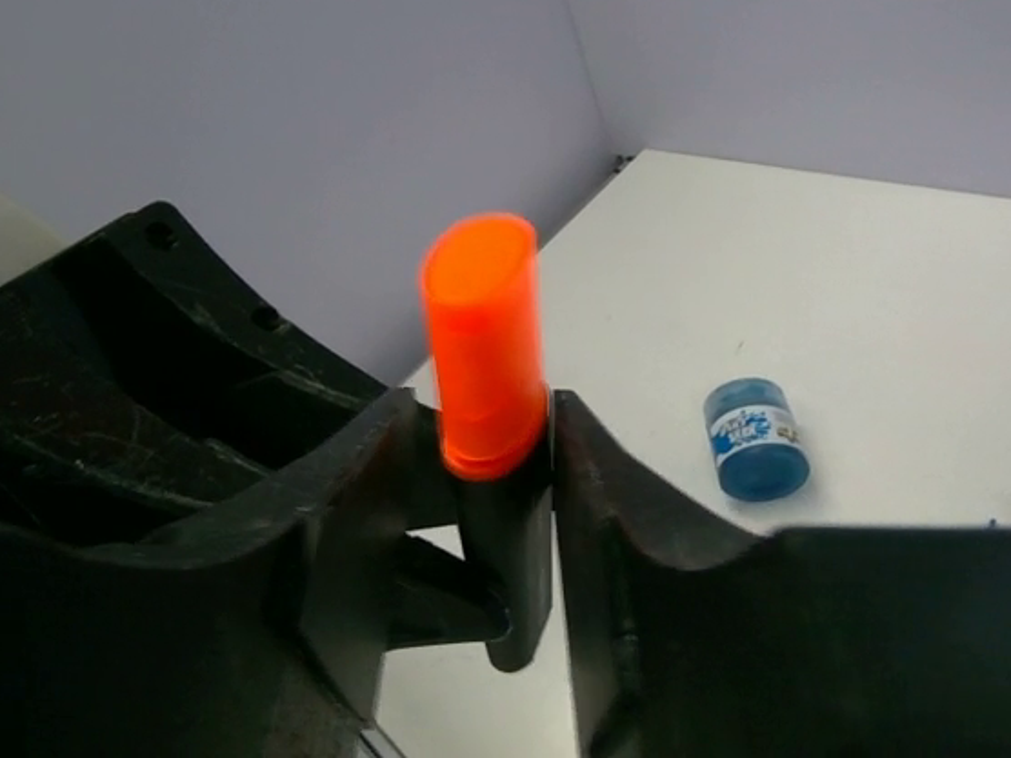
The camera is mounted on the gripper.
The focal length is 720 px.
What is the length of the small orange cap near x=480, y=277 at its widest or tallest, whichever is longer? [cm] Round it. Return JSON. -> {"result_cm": 4}
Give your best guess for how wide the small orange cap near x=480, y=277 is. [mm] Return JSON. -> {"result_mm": 16}
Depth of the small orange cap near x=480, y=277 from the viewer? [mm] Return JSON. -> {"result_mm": 102}
